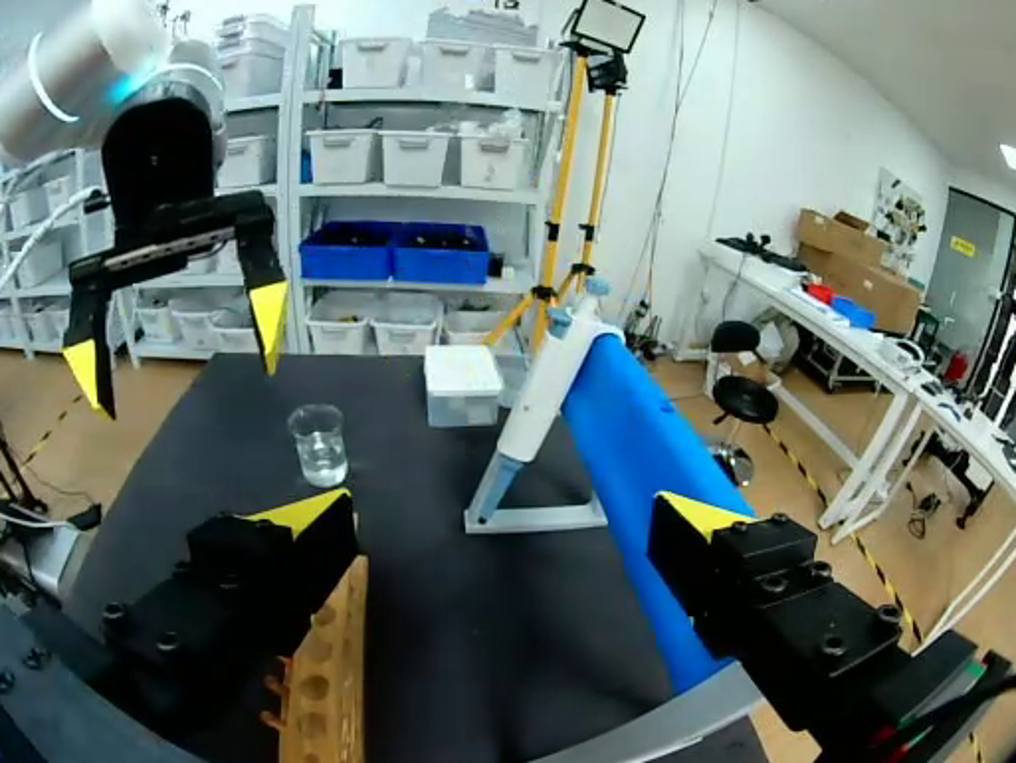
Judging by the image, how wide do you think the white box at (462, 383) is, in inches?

4.2

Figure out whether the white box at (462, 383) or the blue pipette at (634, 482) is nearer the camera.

blue pipette

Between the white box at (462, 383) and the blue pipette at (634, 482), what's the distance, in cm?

40.5

